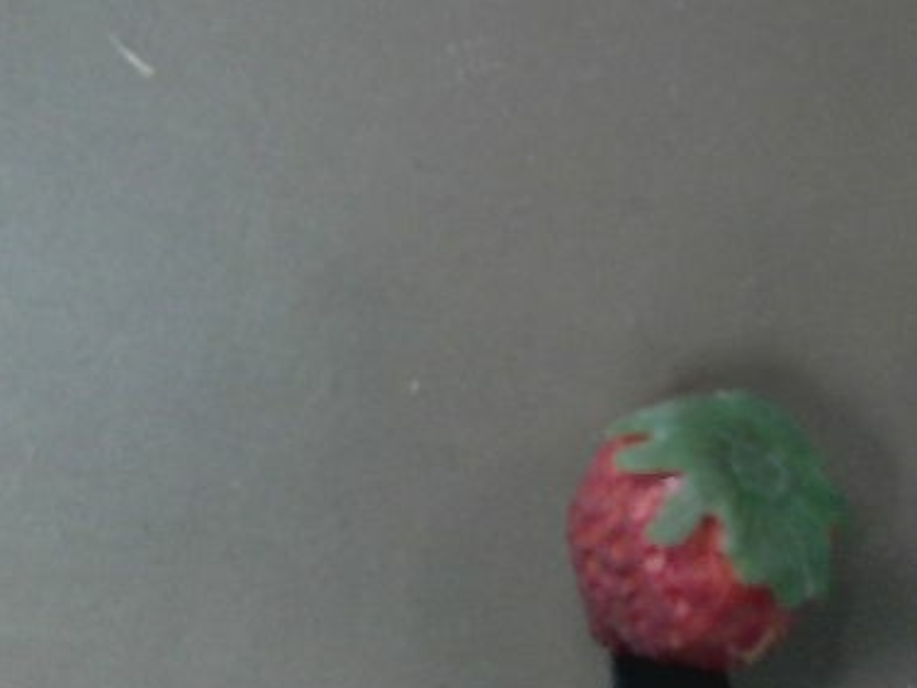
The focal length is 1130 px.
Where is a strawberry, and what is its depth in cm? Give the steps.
Position in the image: (704, 516)
Edge pixels: (676, 662), (728, 392)
Span in pixels = √((728 − 676)² + (662 − 392)²) = 275 px
Real span ≈ 3.4 cm
Depth = focal length × real span ÷ span in pixels = 1130 × 3.4 ÷ 275 = 14.0 cm
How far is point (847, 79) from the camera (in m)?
0.137
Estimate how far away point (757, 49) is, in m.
0.136
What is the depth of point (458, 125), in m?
0.137
